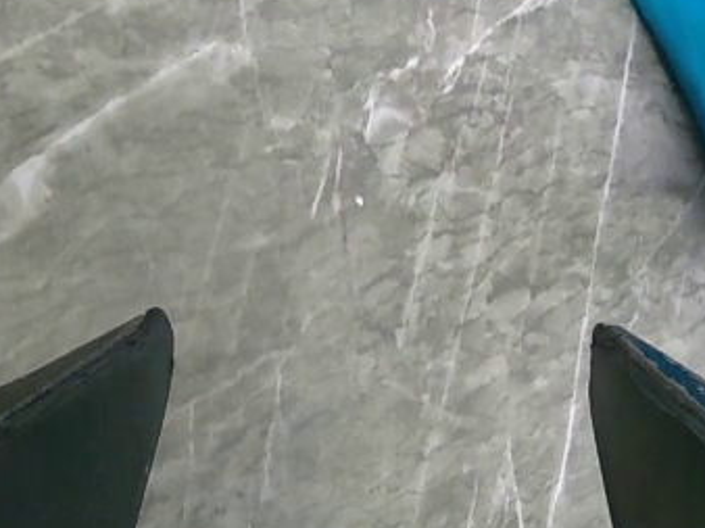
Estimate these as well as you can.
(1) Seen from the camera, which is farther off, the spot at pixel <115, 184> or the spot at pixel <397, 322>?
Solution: spot at pixel <397, 322>
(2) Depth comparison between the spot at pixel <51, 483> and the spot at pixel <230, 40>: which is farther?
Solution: spot at pixel <230, 40>
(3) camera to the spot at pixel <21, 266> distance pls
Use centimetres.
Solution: 24.9
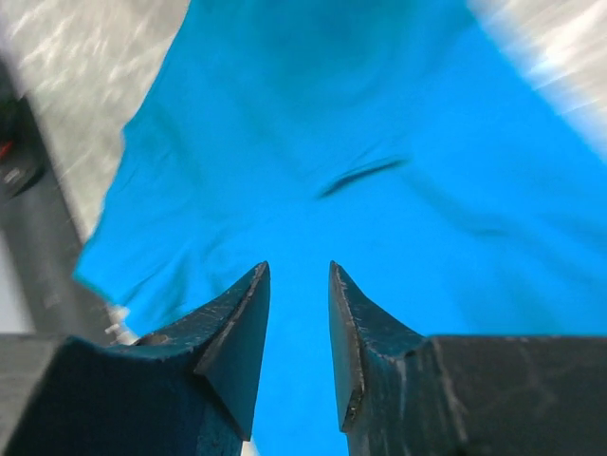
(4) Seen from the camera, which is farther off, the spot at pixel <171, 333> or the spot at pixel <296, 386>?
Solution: spot at pixel <296, 386>
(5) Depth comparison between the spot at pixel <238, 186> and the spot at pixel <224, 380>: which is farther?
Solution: spot at pixel <238, 186>
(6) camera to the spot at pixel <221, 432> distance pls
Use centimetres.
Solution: 8.1
